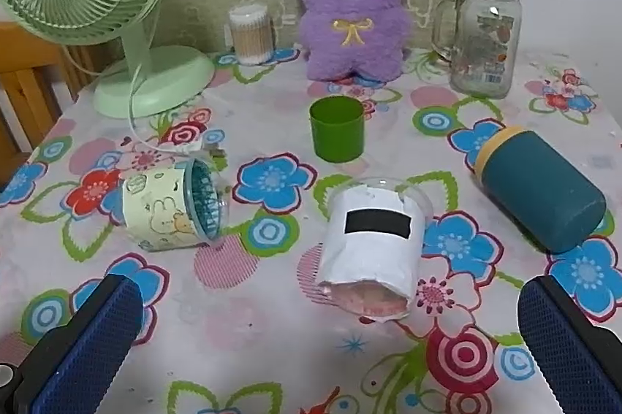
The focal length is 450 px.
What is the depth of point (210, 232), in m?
0.35
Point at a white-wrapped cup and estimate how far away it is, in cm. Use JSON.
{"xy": [368, 269], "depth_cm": 26.2}
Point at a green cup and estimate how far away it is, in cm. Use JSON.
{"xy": [335, 117], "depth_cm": 44.7}
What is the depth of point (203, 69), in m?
0.58
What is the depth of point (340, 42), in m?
0.52
